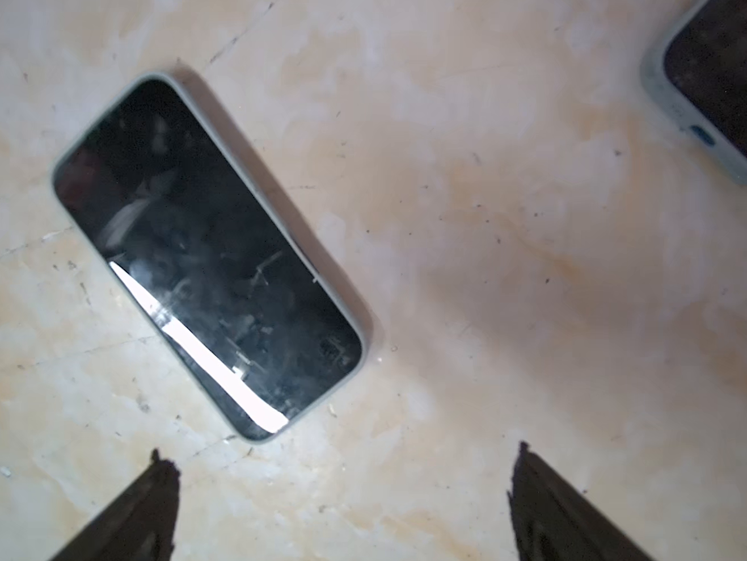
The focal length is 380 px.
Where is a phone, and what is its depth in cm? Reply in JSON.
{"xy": [152, 186], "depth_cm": 16.5}
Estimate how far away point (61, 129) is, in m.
0.175
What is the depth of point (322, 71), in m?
0.165
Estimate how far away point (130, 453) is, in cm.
18.8
